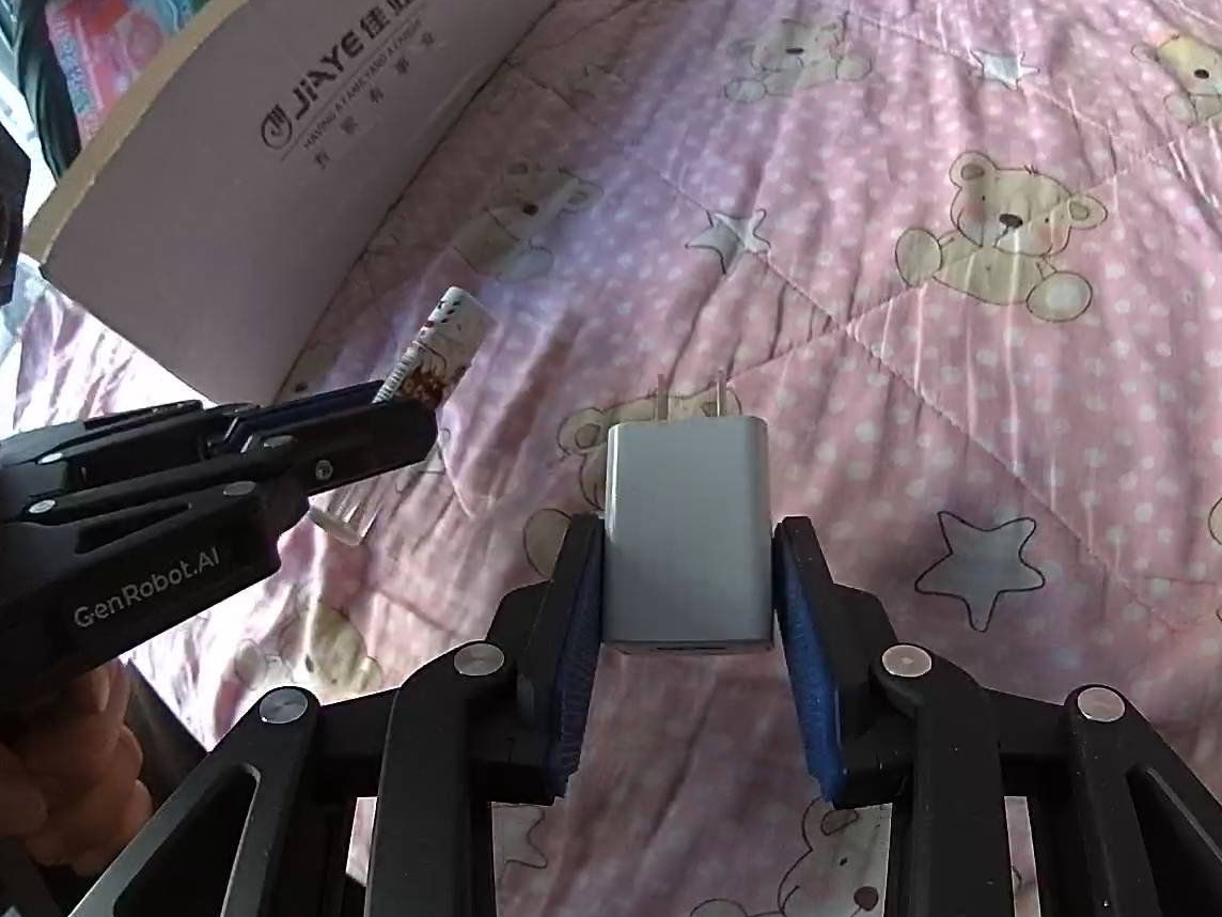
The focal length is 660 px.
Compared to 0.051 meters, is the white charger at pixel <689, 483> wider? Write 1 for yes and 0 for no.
0
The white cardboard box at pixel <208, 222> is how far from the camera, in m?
Close to 0.203 meters.
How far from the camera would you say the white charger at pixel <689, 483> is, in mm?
About 116 millimeters from the camera.
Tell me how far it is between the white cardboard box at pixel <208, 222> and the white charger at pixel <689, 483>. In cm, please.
approx 21.9 centimeters
